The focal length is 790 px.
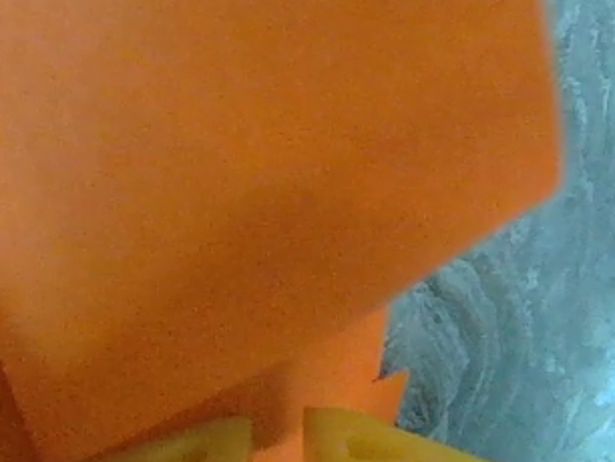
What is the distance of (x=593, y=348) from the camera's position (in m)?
0.19

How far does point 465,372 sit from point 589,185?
41 mm

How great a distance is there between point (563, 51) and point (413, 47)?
0.134 feet

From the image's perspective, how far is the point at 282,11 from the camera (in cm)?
7.1

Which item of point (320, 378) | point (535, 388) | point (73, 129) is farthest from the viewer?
point (535, 388)

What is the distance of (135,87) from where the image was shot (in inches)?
2.47

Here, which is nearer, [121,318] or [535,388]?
[121,318]

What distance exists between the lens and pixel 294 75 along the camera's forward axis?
2.95 inches

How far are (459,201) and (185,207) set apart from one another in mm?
49

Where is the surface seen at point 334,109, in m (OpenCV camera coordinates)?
(0.003, -0.013, 0.081)

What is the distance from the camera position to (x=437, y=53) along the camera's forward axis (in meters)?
0.09

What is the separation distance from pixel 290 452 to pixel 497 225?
0.05 metres

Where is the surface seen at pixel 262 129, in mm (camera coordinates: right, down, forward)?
(-4, -10, 75)

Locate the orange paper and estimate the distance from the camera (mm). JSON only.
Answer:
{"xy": [107, 35], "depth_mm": 59}

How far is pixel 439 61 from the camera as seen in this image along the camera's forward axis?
9.2 centimetres

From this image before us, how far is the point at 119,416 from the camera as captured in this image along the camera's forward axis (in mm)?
77

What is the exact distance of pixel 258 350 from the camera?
0.290ft

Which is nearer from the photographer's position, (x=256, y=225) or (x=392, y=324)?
(x=256, y=225)
